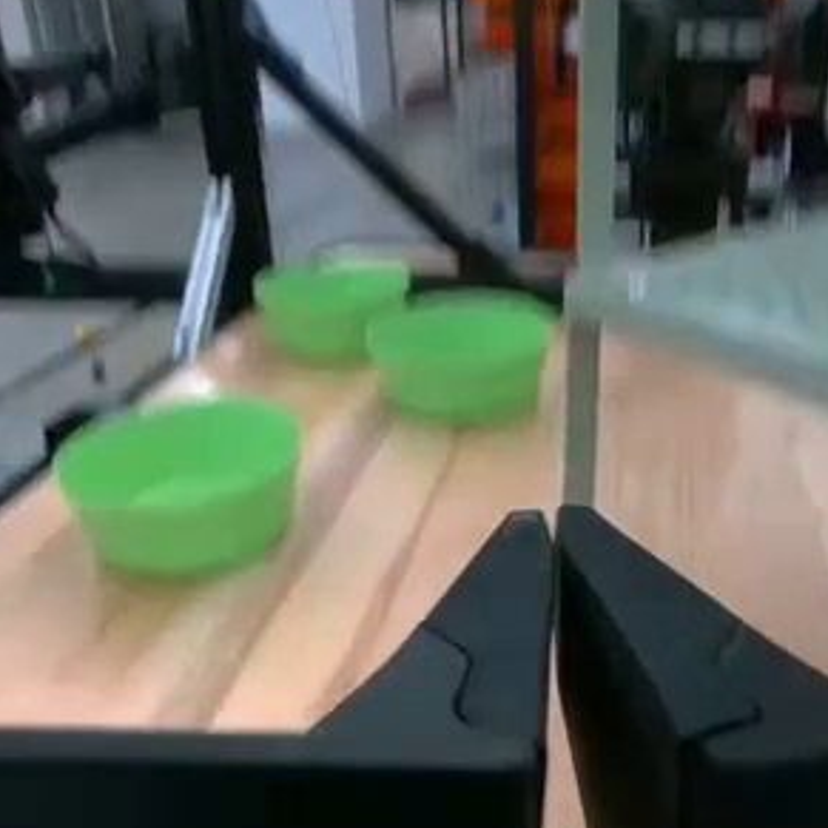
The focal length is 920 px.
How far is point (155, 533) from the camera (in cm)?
41.1
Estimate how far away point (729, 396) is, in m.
0.600
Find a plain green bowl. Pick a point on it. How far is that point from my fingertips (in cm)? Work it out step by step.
Where the fingertips would meet: at (541, 542), depth ≈ 10.9 cm
Plain green bowl: at (177, 470), depth ≈ 51.1 cm
Ahead = object depth - fingertip depth = 51.1 - 10.9 = 40.2 cm
Right of the fingertips ≈ -16.3 cm
Down from the fingertips ≈ 2.9 cm
Distance = √(ahead² + right² + down²) = √(40.2² + (-16.3)² + 2.9²) = 43.5 cm
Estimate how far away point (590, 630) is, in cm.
8.2
